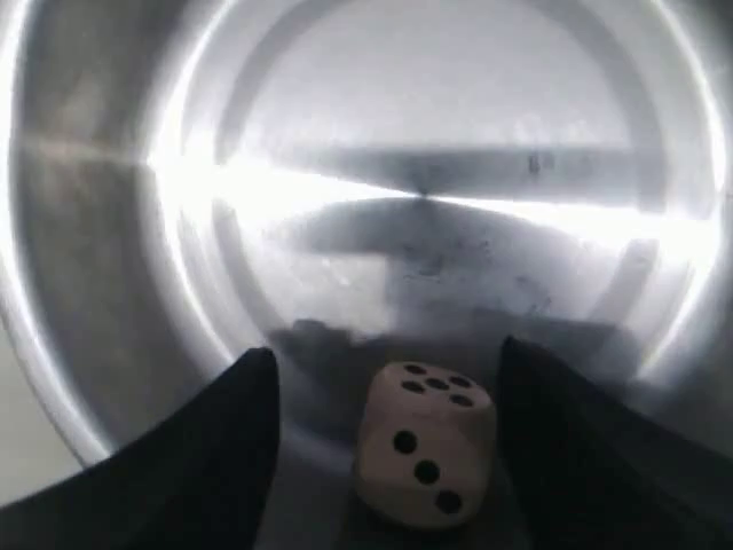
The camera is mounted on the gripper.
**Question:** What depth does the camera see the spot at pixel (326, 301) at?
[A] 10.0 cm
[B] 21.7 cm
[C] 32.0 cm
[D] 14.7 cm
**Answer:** [D]

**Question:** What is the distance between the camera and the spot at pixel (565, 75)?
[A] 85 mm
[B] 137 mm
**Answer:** [B]

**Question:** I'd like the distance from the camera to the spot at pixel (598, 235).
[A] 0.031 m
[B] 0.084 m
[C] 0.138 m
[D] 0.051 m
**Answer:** [C]

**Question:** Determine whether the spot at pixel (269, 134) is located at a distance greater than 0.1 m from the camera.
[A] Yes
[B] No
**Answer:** [A]

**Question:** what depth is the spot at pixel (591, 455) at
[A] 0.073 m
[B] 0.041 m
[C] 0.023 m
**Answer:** [A]

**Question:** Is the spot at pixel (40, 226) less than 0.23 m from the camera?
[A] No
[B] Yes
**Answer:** [B]

